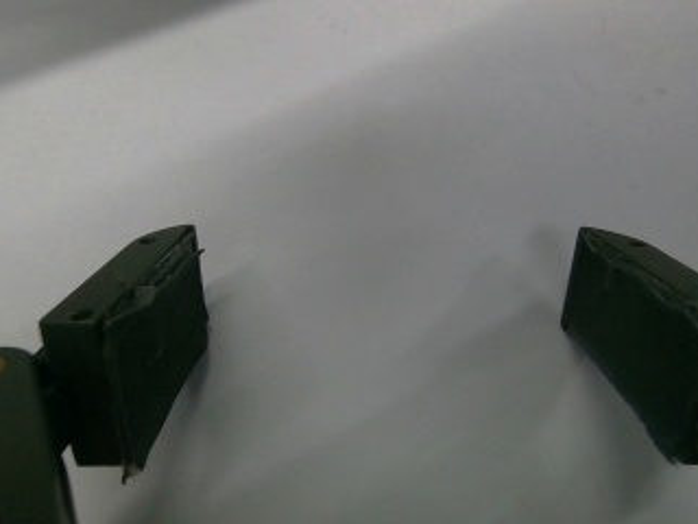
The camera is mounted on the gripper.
1. How far away does the surface at (x=347, y=487) sit from the point where this was shot in cm?
approx. 9.2 centimeters
2. Can you tell how far the surface at (x=103, y=234) is from the camera in cm?
approx. 11.6 centimeters
3. I'd like to know the distance between the surface at (x=79, y=55) and the surface at (x=675, y=367). Give it in cm.
approx. 16.8 centimeters
4. Give me the range from the camera to the surface at (x=587, y=335). Give it in cm.
approx. 8.9 centimeters
